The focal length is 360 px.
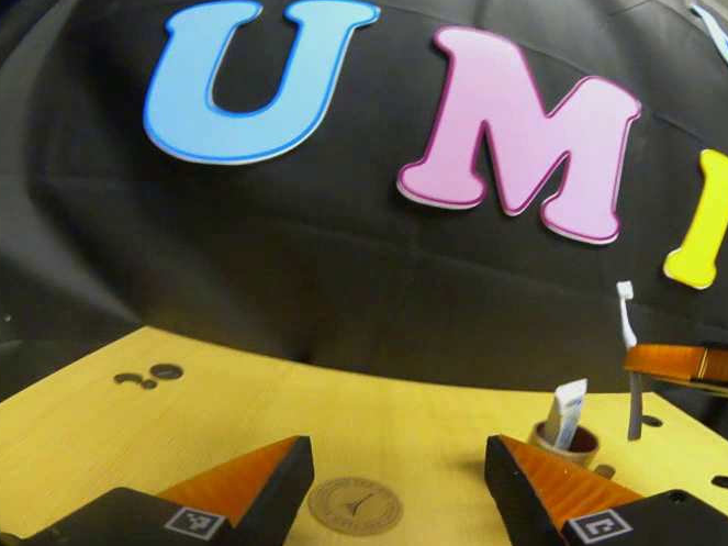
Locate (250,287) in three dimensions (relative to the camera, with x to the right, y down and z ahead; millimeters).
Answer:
(-169, 23, 507)

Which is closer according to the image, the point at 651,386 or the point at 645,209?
the point at 645,209

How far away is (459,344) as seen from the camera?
51.9cm

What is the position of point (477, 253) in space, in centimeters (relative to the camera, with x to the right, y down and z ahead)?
(15.5, -3.2, 46.6)

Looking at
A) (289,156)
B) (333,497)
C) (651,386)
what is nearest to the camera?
(333,497)

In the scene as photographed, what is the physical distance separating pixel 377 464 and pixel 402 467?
0.095 feet

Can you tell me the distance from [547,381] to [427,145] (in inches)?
19.01

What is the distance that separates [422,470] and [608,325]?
422 millimetres

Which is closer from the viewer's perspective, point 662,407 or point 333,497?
point 333,497

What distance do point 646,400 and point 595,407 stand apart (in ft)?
0.584

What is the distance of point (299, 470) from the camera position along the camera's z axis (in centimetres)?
12.3

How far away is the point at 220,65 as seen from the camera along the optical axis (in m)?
0.393

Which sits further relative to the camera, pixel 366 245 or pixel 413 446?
pixel 366 245

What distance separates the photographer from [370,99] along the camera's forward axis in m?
0.414

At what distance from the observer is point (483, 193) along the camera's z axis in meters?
0.435

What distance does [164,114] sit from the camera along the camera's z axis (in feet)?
1.324

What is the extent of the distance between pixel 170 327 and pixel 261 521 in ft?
1.839

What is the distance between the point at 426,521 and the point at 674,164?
27.60 inches

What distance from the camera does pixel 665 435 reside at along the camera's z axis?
0.379 m

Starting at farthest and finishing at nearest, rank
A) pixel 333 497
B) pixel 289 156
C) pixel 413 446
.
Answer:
pixel 289 156 > pixel 413 446 > pixel 333 497

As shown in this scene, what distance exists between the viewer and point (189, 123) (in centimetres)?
40.9

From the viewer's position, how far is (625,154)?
410 millimetres

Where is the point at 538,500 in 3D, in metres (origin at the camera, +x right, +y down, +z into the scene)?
(0.054, 0.083, 0.080)
